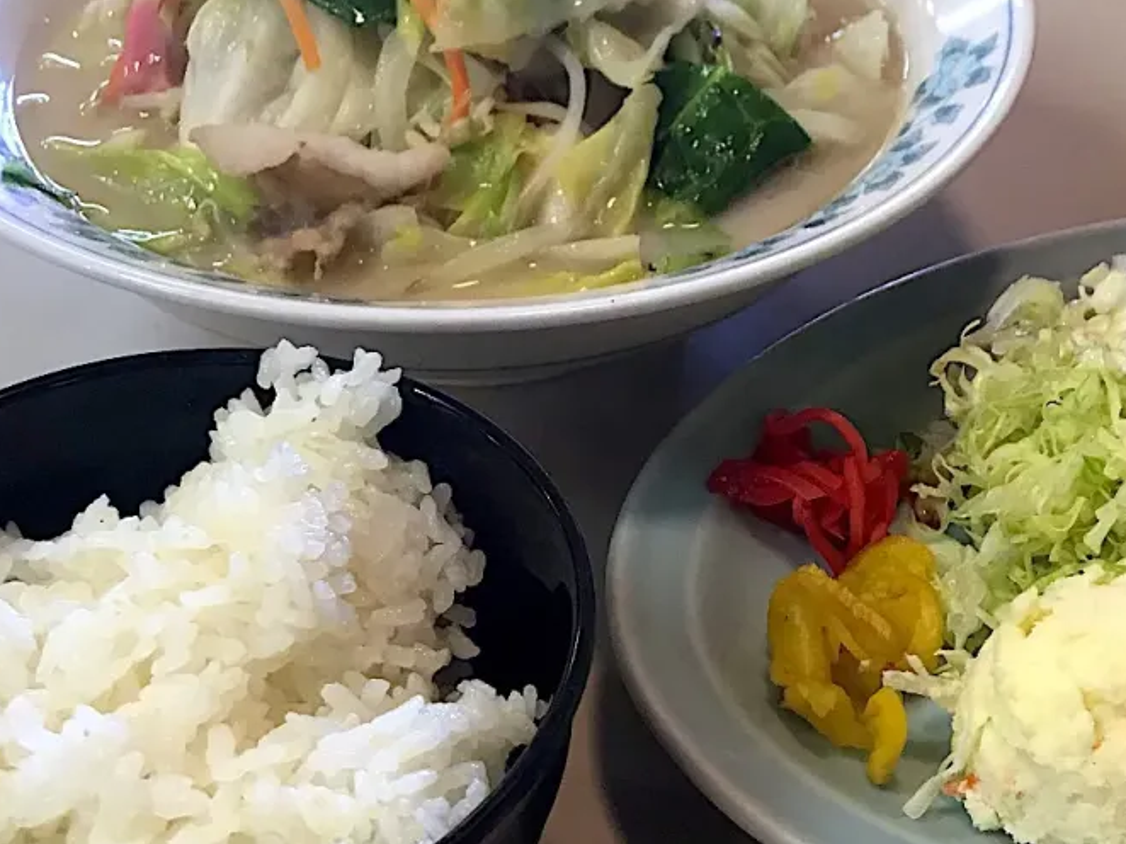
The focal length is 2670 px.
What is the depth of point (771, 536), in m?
0.517
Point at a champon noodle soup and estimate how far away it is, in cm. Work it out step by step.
Location: (458, 68)
Edges: (26, 80), (902, 55)
Size in the image = sqrt((902 - 26)**2 + (80 - 55)**2) = 876 px
Physical size ~ 18.7 cm
Distance = focal length * physical size / size in the image = 2670 * 18.7 / 876 = 57.0 cm
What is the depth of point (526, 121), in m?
0.574
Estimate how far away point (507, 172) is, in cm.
56.3
